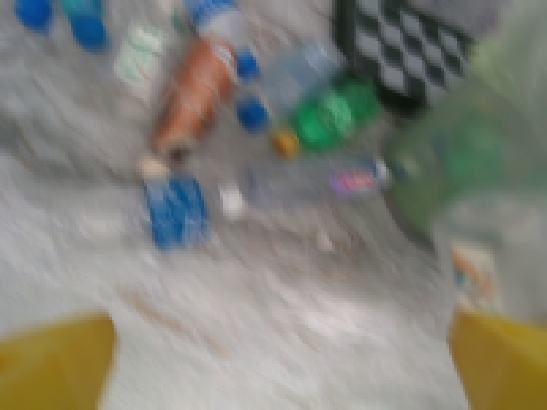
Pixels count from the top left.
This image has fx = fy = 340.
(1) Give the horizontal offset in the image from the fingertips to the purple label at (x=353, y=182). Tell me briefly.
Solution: For the purple label at (x=353, y=182): 8.2cm right.
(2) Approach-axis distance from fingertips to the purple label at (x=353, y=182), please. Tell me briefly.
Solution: Approximately 28.8cm.
